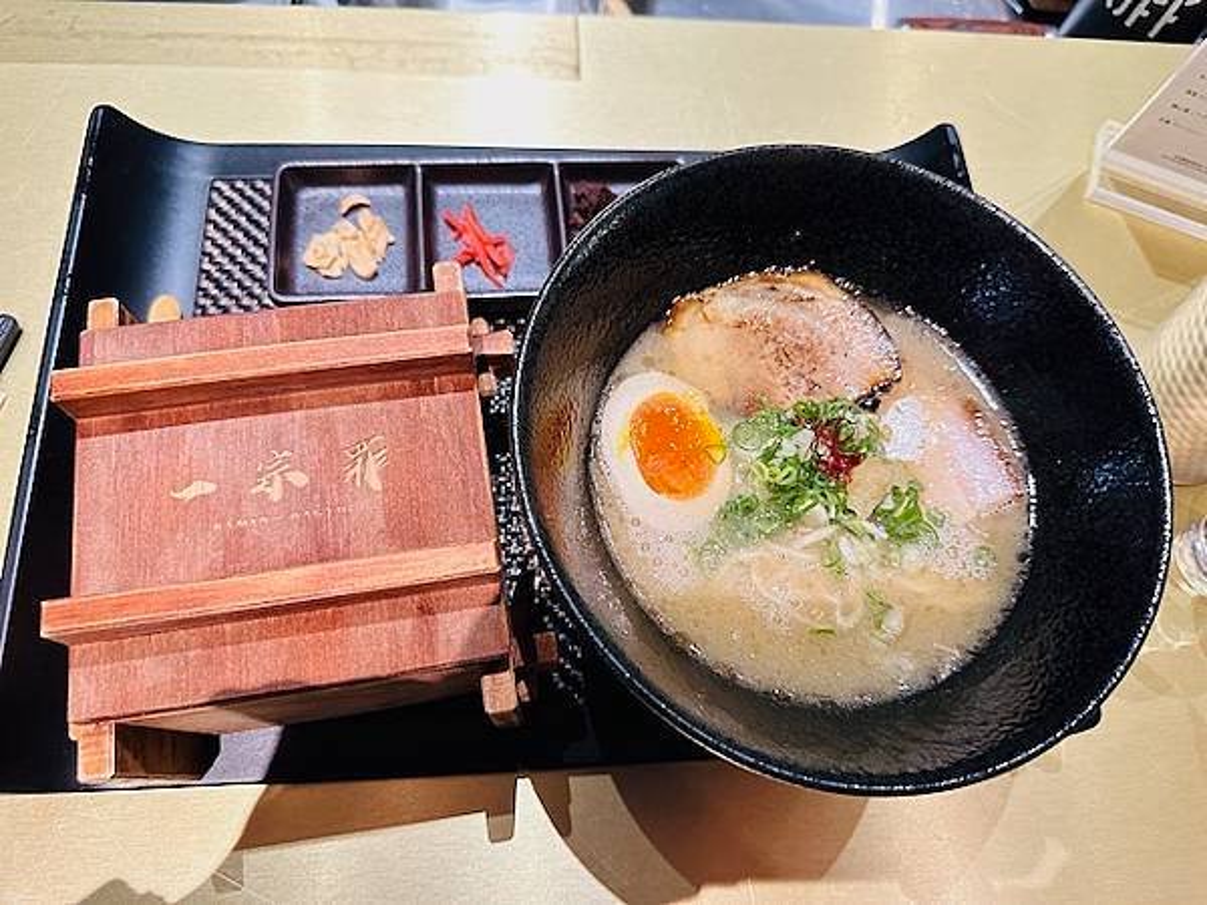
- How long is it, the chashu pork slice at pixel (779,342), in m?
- 0.081 m
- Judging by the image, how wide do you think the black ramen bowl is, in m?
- 0.221 m
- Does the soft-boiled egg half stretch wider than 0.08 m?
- No
